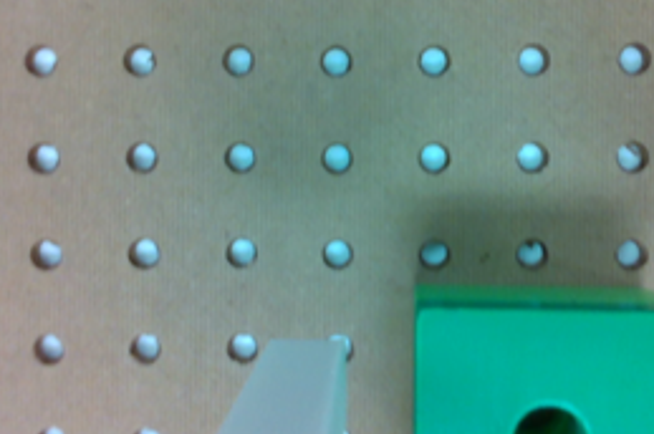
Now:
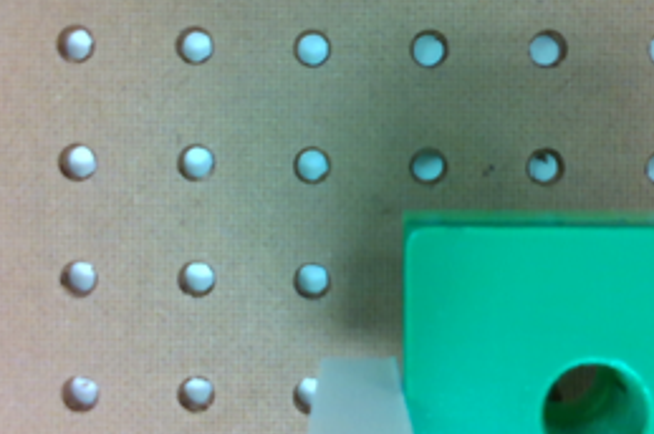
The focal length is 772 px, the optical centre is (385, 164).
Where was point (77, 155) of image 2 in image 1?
[143, 246]
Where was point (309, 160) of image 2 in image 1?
[335, 249]
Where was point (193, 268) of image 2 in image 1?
[239, 339]
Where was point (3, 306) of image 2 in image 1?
[83, 372]
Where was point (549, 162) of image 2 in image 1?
[535, 249]
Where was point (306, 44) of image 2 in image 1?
[332, 153]
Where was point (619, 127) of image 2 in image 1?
[593, 221]
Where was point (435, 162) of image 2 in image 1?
[440, 250]
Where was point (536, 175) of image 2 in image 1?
[525, 259]
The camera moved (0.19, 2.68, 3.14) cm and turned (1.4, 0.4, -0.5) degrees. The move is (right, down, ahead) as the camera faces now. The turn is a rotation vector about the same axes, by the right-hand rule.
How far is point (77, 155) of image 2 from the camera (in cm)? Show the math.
Match in image 1: (143, 246)
Lens distortion: small
With the camera's turn undone = (143, 246) rotated by (-1.4, -0.4, 0.5) degrees = (136, 263)
Shift in y = 263 - 155 = 108 px
Pixels from centre = 263 - 164 = 99 px
Depth = (focal length * move down - pixels from centre * move ahead) / shift = (772 * 2.68 - 99 * 3.14) / 108 = (2068.96 - 310.86) / 108 = 1758.1 / 108 = 16.3 cm
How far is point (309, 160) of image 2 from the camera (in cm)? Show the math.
Match in image 1: (335, 249)
Lens distortion: small
With the camera's turn undone = (335, 249) rotated by (-1.4, -0.4, 0.5) degrees = (329, 268)
Shift in y = 268 - 160 = 108 px
Pixels from centre = 268 - 164 = 104 px
Depth = (focal length * move down - pixels from centre * move ahead) / shift = (772 * 2.68 - 104 * 3.14) / 108 = (2068.96 - 326.56) / 108 = 1742.4 / 108 = 16.1 cm
